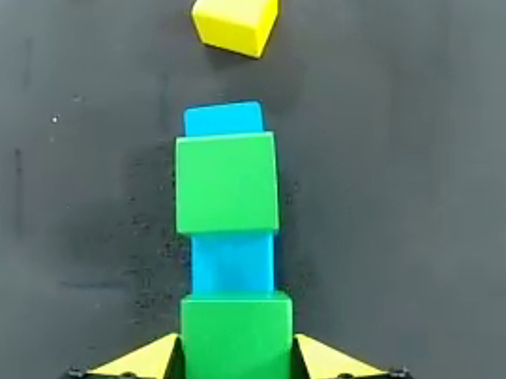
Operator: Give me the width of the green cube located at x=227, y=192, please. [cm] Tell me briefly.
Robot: About 3.0 cm.
